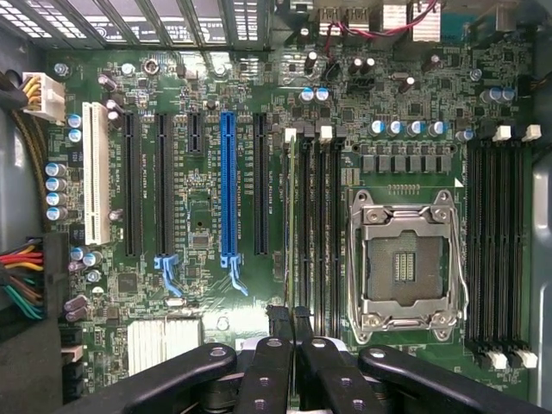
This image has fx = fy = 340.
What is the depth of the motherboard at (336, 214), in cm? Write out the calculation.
Real span ≈ 31.5 cm
Endpoints: (50, 214), (530, 214)
Apparent span = 530 − 50 = 480 px
Depth = focal length × real span ÷ apparent span = 340 × 31.5 ÷ 480 = 22.3 cm
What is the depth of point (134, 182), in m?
0.215
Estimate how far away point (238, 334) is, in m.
0.224
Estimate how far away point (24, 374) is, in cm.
16.7
